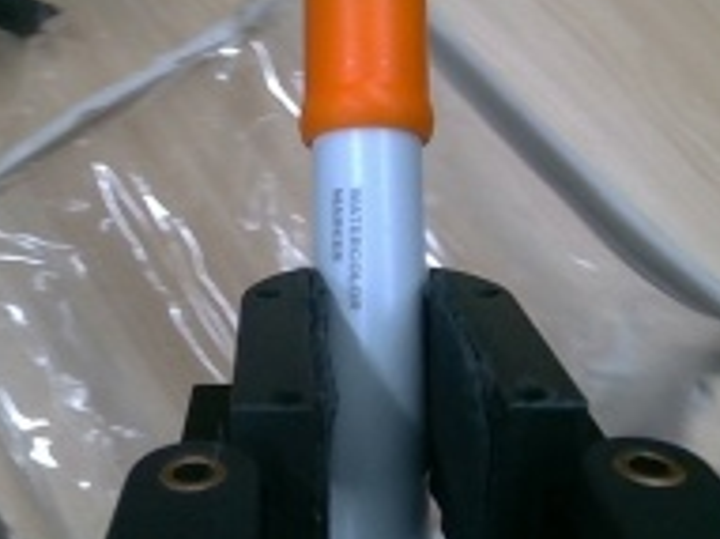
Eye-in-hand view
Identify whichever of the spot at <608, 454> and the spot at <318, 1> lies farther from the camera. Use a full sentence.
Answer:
Comparing the spot at <608, 454> with the spot at <318, 1>, the object at greater depth is the spot at <318, 1>.
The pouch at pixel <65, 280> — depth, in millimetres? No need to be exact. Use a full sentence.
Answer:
Relative to the camera, the pouch at pixel <65, 280> sits at a depth of 344 mm.
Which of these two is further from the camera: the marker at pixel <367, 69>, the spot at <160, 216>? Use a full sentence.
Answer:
Of the two, the marker at pixel <367, 69> and the spot at <160, 216>, the farther is the spot at <160, 216>.
